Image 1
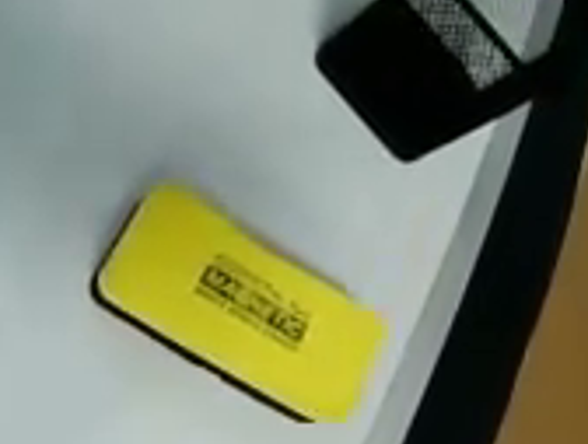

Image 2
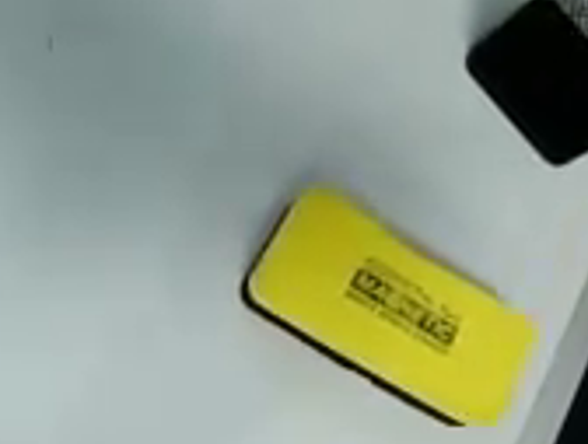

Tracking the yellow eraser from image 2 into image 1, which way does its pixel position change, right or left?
Left

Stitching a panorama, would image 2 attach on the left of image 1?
Yes

